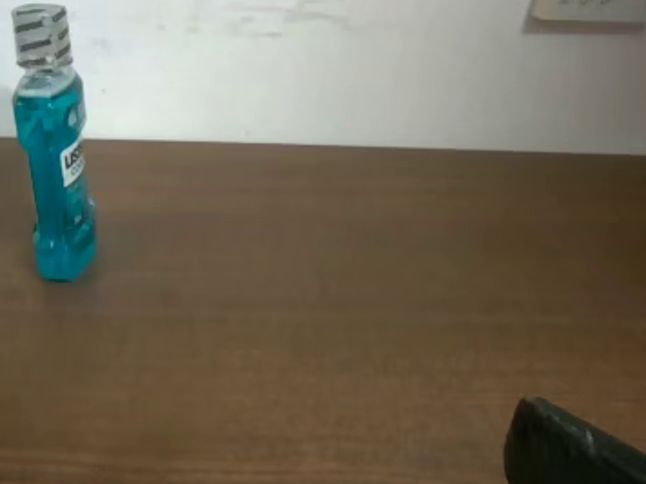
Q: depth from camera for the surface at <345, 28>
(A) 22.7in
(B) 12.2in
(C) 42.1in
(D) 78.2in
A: A
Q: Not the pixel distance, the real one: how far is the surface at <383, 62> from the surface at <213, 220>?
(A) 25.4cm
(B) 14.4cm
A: A
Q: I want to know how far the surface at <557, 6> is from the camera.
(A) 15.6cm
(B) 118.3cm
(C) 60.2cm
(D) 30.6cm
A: C
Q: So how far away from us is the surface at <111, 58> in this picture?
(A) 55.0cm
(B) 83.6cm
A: A
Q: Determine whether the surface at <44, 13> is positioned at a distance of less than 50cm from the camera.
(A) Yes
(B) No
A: A
